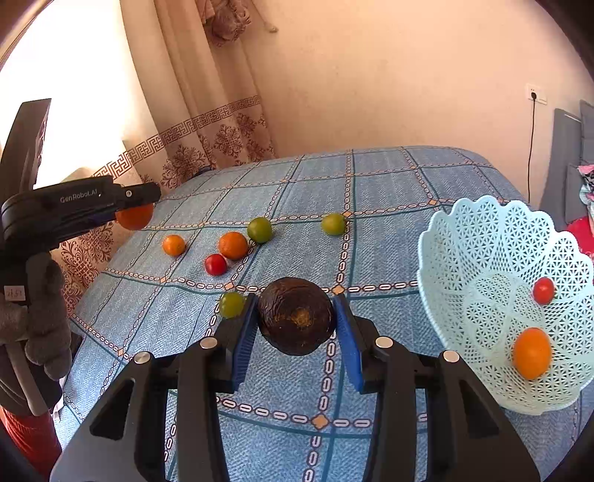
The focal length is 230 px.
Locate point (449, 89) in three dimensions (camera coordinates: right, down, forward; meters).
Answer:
(0.733, -0.730, 0.704)

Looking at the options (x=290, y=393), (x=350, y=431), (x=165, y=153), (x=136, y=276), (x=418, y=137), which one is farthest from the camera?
(x=418, y=137)

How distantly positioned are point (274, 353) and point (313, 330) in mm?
106

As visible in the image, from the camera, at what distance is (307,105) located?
996mm

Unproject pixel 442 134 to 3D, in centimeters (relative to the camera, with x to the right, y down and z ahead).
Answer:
(73.6, -54.3, 86.7)

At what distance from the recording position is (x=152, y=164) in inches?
21.74

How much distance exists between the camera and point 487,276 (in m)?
0.169

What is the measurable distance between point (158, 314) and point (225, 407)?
15.6 centimetres

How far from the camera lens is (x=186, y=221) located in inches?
16.27

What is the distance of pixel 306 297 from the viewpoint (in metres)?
0.109

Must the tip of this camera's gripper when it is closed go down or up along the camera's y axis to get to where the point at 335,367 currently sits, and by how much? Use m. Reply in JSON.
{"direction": "down", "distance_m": 0.066}

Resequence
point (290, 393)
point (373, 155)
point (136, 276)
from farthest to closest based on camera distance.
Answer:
1. point (373, 155)
2. point (136, 276)
3. point (290, 393)

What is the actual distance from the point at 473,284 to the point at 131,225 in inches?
12.73

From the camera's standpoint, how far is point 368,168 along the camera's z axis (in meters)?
0.415

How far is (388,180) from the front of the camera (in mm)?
358

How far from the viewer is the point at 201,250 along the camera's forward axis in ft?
1.088

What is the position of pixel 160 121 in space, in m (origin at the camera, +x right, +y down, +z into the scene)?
(-0.428, -0.392, 0.563)

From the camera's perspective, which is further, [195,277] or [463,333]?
[195,277]

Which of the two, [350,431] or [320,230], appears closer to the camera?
[350,431]

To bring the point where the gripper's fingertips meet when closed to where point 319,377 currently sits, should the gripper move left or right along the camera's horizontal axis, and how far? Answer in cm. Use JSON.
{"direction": "right", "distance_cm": 1.9}

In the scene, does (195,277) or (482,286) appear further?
(195,277)

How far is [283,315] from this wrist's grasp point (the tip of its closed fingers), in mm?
26

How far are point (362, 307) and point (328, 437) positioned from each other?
0.403 feet

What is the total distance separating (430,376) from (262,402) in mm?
146

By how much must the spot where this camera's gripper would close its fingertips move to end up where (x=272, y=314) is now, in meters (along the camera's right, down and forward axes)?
(-0.012, -0.003, -0.025)

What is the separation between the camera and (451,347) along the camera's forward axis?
93 mm

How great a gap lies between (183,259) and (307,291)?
0.925 ft
